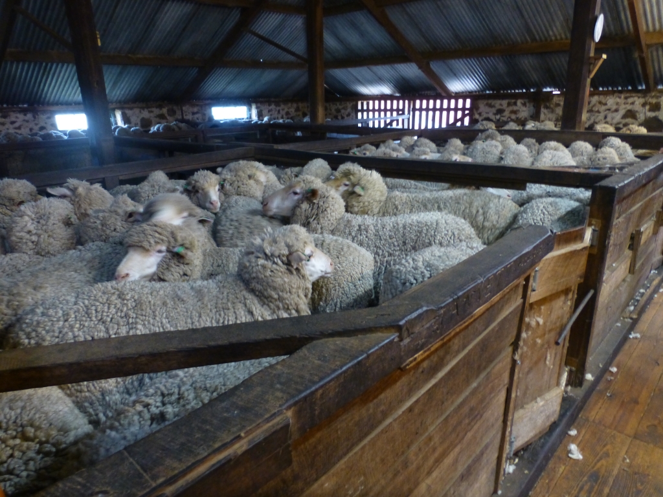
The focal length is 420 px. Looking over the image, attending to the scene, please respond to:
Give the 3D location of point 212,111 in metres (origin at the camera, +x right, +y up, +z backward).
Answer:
(-4.08, 4.70, -14.36)

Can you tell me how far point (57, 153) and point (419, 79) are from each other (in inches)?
389

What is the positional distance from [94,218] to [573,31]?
18.5 ft

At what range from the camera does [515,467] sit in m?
1.89

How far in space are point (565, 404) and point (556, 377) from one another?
276 millimetres

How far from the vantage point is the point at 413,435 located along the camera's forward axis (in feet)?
3.38

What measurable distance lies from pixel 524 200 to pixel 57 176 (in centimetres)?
339

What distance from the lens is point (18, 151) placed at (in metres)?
6.30

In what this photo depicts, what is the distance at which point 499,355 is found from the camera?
54.5 inches

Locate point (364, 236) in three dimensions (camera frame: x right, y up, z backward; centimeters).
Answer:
(19, 7, -238)

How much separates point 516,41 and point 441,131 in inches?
182

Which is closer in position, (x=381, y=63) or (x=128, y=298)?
(x=128, y=298)

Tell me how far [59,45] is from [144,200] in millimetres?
8173

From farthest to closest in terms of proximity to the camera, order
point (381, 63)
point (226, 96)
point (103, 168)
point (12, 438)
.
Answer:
point (226, 96), point (381, 63), point (103, 168), point (12, 438)

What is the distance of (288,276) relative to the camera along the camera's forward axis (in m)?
1.80

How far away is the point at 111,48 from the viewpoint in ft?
30.9

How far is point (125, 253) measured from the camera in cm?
199

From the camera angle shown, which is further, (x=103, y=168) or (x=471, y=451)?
(x=103, y=168)

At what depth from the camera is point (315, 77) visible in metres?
8.02

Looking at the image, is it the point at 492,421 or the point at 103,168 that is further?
the point at 103,168

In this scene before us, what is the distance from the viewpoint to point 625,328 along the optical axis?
119 inches

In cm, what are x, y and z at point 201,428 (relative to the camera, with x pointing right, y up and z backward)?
(-18, -25, -57)

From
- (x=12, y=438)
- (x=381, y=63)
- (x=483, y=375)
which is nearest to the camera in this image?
(x=12, y=438)
